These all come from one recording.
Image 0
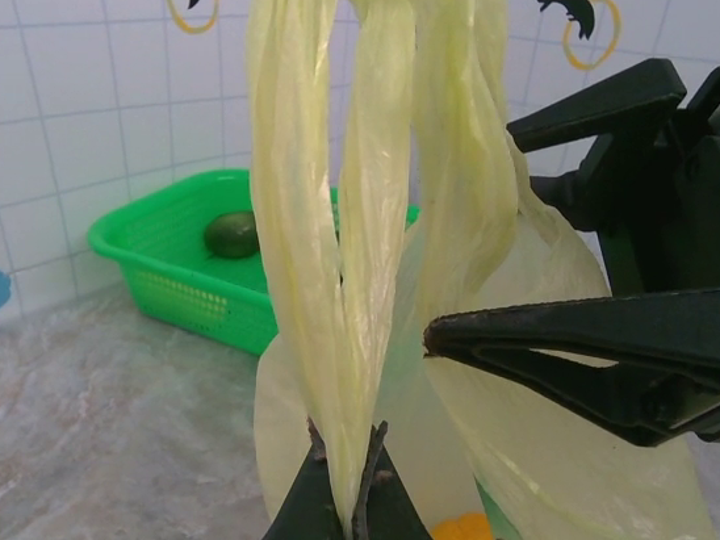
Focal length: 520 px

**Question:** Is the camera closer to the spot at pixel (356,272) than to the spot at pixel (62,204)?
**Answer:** yes

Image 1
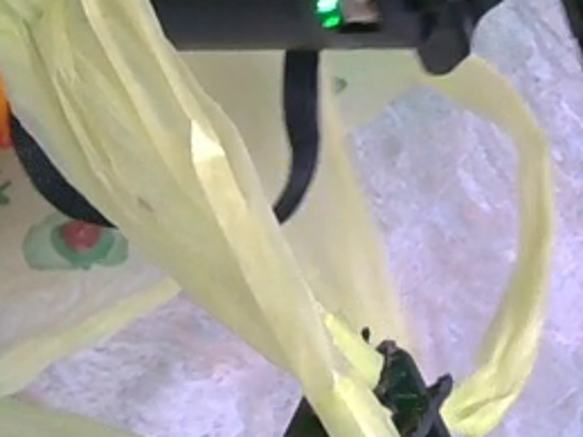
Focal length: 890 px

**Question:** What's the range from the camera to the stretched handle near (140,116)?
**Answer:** 86 millimetres

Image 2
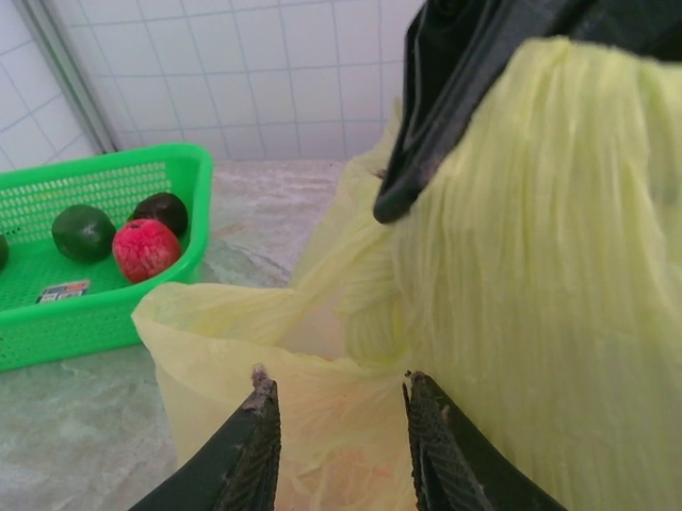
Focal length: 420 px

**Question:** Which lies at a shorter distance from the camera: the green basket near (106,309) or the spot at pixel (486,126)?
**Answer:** the spot at pixel (486,126)

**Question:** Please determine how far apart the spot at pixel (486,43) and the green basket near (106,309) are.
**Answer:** 361 millimetres

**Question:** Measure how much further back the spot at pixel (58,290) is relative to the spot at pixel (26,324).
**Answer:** 150 millimetres

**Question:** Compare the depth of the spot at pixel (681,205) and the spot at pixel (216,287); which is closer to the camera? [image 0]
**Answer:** the spot at pixel (681,205)

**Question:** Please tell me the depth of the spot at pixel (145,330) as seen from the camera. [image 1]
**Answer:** 310 millimetres

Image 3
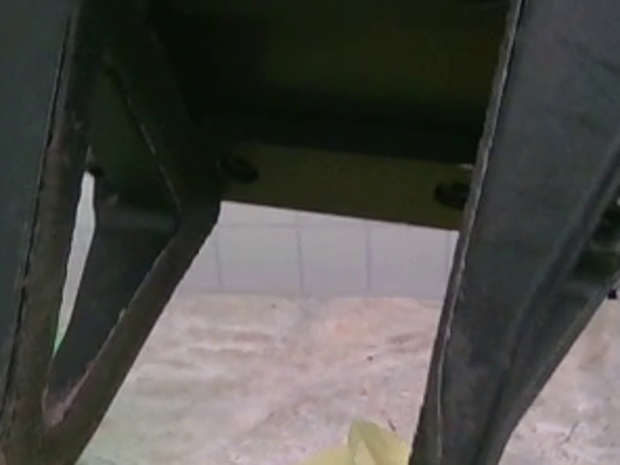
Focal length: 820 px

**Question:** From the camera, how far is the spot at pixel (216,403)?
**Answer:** 575 millimetres

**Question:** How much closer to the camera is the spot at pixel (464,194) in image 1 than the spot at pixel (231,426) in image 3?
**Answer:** 169 millimetres

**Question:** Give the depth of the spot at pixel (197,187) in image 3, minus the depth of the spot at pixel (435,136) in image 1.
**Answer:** -243 millimetres

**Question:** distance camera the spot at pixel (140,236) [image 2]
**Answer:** 431 millimetres

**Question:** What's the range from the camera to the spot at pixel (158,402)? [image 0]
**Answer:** 442 millimetres

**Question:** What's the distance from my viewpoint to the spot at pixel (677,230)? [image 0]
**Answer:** 160 millimetres

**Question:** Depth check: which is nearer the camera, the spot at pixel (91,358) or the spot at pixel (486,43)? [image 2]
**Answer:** the spot at pixel (486,43)

